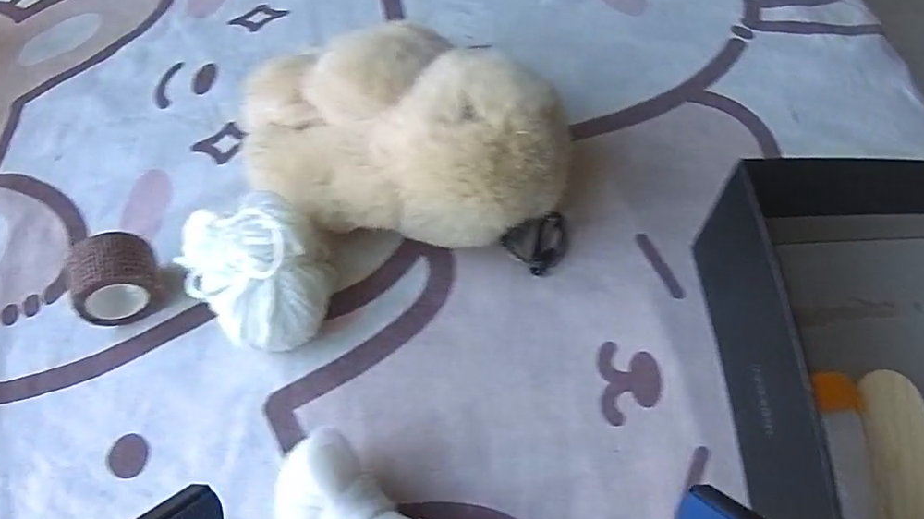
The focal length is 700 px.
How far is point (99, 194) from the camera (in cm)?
32.3
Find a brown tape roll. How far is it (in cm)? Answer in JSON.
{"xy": [110, 268], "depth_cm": 26.8}
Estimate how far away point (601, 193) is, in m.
0.31
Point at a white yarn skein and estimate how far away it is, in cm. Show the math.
Pixel: (259, 263)
Edge pixels: (236, 210), (282, 350)
Apparent span = √((282 - 236)² + (350 - 210)²) = 147 px
Real span ≈ 5.8 cm
Depth = focal length · real span / apparent span = 700 · 5.8 / 147 = 27.6 cm
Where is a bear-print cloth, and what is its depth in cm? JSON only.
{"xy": [546, 417], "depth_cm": 27.0}
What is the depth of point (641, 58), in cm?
34.7
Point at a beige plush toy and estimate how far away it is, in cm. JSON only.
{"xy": [403, 130], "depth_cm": 24.9}
